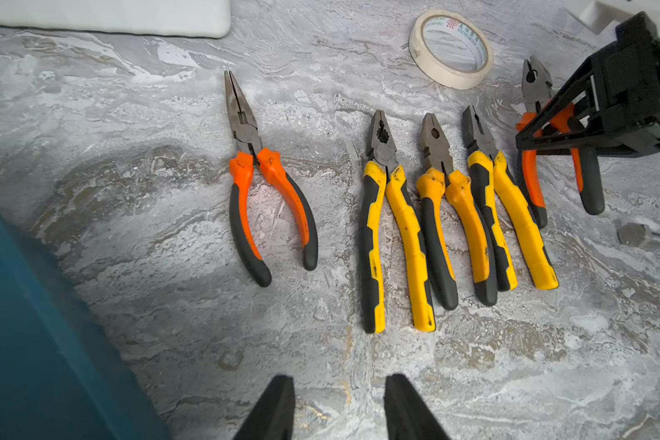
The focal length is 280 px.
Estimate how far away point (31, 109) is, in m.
0.19
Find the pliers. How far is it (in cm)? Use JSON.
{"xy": [253, 154], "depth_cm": 20.8}
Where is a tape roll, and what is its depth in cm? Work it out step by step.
Location: (435, 19)
Edges: (415, 23), (485, 76)
Size in the image = √((485 - 415)² + (76 - 23)²) = 88 px
True size ≈ 9.3 cm
Distance = focal length · true size / size in the image = 280 · 9.3 / 88 = 29.6 cm
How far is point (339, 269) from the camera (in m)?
0.21
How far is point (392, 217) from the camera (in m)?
0.23
